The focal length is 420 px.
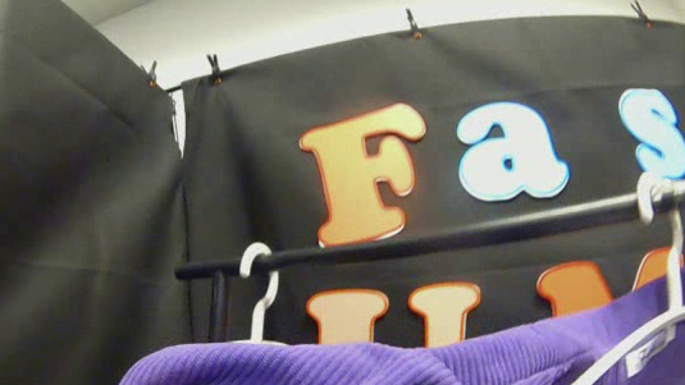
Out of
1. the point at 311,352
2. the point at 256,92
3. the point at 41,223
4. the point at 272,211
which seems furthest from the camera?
the point at 256,92

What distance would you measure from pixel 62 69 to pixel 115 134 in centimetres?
20.1

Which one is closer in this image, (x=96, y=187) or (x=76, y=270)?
(x=76, y=270)

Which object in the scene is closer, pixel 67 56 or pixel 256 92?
pixel 67 56

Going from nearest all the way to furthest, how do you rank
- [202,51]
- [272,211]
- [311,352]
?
[311,352], [272,211], [202,51]

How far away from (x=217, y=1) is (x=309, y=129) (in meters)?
1.690

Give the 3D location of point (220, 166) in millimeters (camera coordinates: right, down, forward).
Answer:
(-289, -72, 950)

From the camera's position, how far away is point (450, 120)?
0.847 meters

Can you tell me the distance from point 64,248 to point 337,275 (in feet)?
1.628

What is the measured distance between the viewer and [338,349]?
12.7 cm

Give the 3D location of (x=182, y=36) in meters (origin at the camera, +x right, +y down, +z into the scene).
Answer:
(-0.815, -1.030, 2.048)

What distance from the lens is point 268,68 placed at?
1.046m

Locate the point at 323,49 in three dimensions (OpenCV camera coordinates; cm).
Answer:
(-2.2, -42.0, 102.4)

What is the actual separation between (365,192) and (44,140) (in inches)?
23.74

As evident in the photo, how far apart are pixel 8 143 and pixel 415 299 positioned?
0.742 meters

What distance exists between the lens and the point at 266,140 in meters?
0.945

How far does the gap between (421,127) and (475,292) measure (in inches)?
15.00

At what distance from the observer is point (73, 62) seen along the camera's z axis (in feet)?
2.092

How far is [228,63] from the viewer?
1.119 meters

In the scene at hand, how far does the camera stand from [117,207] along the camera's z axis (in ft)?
2.248

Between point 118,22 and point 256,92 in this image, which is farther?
point 118,22

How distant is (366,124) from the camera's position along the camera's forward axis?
2.920 feet

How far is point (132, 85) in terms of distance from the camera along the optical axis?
85.6 centimetres
